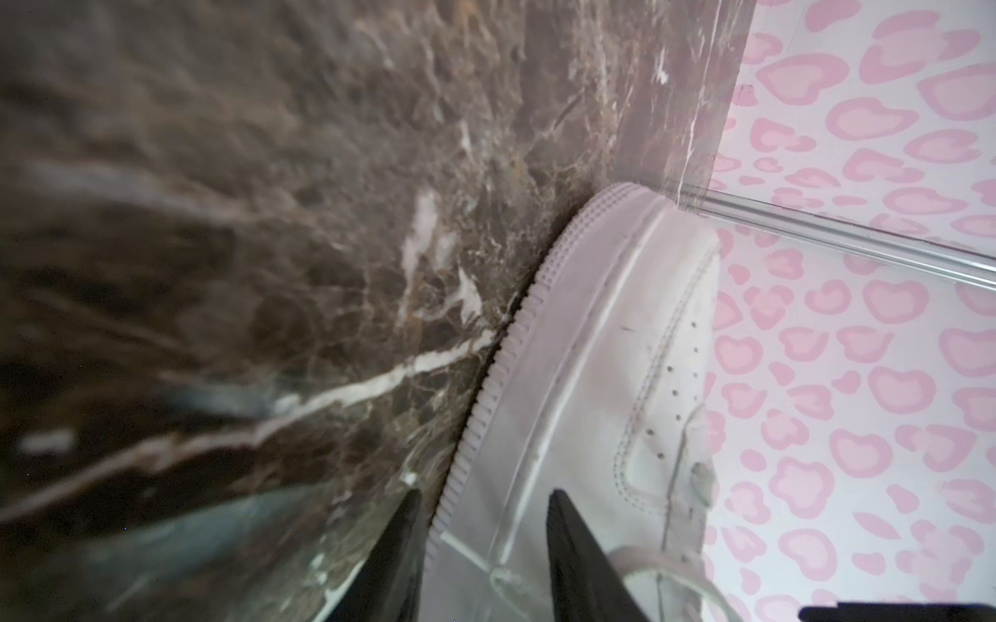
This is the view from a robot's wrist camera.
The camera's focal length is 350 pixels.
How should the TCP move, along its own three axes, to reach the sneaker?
It's 3.2 centimetres to the right, 1.1 centimetres up and 1.9 centimetres forward.

